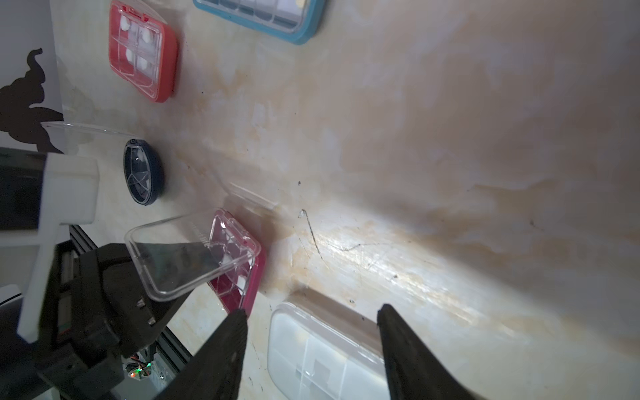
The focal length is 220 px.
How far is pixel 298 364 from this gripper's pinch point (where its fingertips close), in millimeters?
90

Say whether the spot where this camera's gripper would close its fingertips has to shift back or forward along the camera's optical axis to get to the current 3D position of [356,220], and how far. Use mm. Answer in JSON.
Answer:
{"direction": "forward", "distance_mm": 49}

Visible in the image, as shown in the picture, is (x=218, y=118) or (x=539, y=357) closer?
(x=539, y=357)

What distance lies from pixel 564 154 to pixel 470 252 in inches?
2.10

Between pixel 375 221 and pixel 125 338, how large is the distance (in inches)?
7.44

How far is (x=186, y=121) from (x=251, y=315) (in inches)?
7.45

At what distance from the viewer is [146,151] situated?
0.808 feet

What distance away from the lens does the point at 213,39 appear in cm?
19.0

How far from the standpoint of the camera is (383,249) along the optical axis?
5.41 inches

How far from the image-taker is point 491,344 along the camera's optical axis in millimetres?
114

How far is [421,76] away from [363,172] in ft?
0.182

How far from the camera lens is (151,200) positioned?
257 mm

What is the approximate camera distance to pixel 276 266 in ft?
0.614

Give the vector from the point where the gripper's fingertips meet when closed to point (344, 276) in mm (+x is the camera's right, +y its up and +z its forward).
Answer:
(20, -1, 60)

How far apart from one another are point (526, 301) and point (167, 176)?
318mm

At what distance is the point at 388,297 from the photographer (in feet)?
0.459

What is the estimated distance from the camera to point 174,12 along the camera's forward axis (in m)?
0.213

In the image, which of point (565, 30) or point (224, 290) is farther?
point (224, 290)

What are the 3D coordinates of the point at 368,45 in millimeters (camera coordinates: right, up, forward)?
(31, 79, 127)

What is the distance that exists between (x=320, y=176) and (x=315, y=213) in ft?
0.082

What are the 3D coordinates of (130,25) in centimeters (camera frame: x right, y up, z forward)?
(-19.5, 16.8, 23.8)

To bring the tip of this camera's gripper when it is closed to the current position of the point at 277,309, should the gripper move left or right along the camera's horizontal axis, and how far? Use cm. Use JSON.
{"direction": "left", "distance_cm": 2.8}

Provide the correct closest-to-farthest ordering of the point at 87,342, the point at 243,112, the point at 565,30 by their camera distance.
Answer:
the point at 565,30, the point at 87,342, the point at 243,112

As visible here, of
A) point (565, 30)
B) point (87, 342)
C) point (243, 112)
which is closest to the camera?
point (565, 30)

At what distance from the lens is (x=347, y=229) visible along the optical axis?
148 mm

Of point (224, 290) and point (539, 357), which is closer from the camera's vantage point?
point (539, 357)

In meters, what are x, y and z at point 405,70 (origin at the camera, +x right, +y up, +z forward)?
(0.049, 0.061, 0.119)
